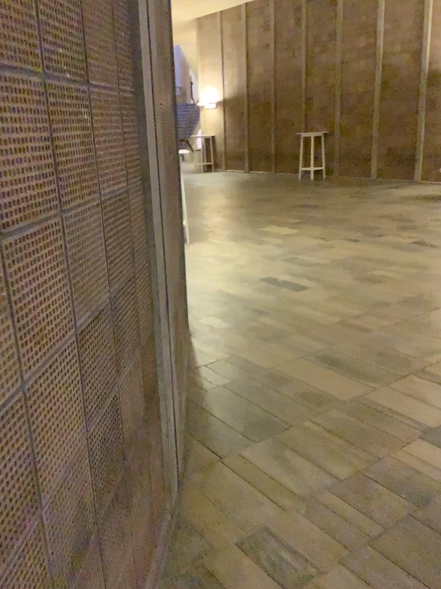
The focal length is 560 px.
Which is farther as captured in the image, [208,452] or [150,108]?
[208,452]

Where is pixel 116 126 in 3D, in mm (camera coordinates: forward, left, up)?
(1459, 273, 440)

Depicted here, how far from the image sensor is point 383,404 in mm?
3009

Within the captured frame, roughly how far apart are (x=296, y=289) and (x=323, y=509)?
9.61 feet

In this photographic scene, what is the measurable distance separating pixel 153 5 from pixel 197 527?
186 centimetres

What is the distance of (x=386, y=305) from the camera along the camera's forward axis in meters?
4.57

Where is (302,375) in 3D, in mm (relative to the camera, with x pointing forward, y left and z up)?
(3386, -498, -494)

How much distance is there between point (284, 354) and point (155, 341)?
1.88 meters

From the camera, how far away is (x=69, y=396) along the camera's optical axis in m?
1.15

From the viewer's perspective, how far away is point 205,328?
4136mm

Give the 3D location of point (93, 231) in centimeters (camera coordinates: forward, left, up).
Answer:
(130, 30, 15)

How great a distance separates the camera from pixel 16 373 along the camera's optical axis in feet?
3.01

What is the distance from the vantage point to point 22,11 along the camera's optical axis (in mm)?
950

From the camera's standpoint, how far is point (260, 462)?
2.54 meters

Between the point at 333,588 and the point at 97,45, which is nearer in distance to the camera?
the point at 97,45

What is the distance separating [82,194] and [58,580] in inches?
30.9

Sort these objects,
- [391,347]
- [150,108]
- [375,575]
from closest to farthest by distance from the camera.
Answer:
[150,108], [375,575], [391,347]

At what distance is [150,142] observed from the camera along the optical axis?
68.8 inches

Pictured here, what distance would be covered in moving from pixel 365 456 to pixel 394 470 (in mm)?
147

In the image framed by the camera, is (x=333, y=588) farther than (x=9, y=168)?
Yes

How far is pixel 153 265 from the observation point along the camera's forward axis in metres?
1.86

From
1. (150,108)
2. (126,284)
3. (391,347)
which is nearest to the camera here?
(126,284)

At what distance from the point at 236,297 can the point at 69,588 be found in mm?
3712
